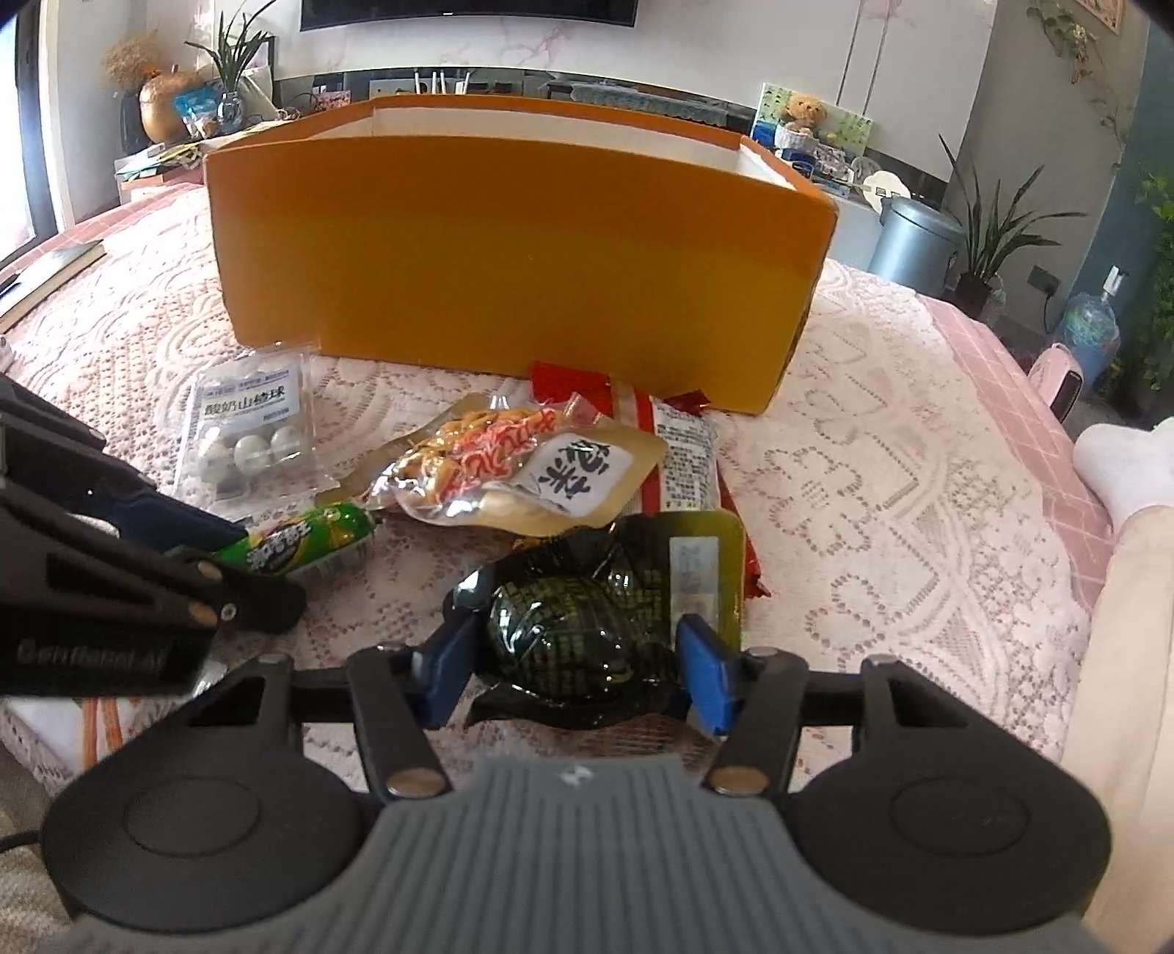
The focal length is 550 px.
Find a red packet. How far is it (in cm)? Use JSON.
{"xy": [682, 448], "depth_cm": 20.2}
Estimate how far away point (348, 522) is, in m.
0.164
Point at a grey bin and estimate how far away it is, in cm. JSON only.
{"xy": [916, 235], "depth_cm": 117.2}
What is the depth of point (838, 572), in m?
0.203
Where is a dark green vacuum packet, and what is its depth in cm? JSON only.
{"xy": [580, 632], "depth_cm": 12.5}
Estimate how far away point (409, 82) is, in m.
1.448
